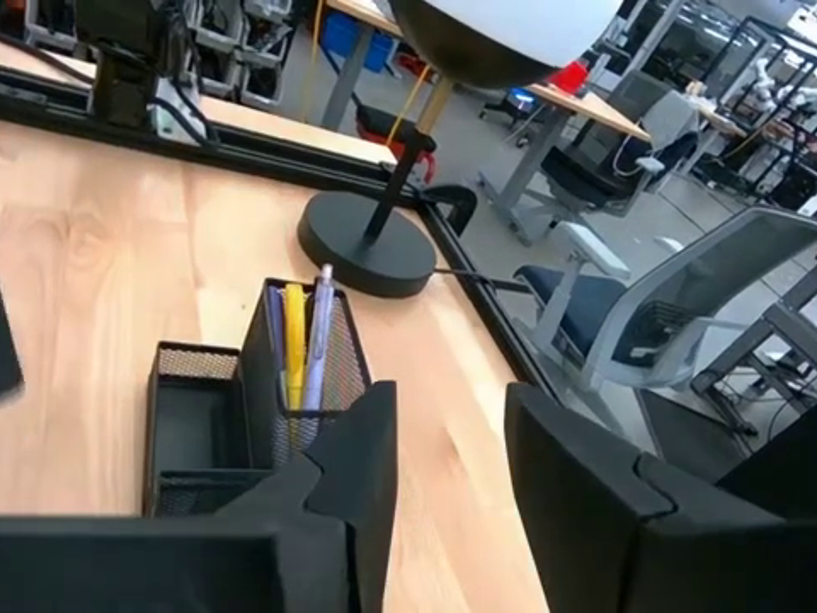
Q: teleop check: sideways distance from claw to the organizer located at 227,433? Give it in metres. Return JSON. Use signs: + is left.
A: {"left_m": 0.118}
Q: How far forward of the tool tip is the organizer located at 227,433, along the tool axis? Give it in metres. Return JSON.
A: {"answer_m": 0.204}
